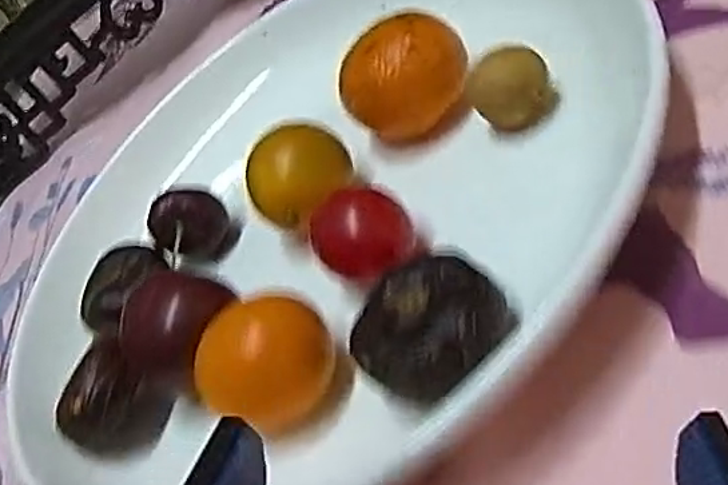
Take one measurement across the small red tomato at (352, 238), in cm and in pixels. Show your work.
Real size: about 2.8 cm
Opposite edges: (320, 262), (401, 204)
Size in pixels = sqrt((401 - 320)^2 + (262 - 204)^2) = 100 px
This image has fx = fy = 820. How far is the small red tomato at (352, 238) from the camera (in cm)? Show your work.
Distance = focal length * real size / size in pixels = 820 * 2.8 / 100 = 23.0 cm
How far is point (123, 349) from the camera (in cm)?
23.7
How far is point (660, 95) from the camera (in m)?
0.196
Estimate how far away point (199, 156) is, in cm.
34.8
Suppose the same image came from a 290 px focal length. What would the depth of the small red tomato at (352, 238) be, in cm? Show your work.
Distance = focal length * real size / size in pixels = 290 * 2.8 / 100 = 8.1 cm
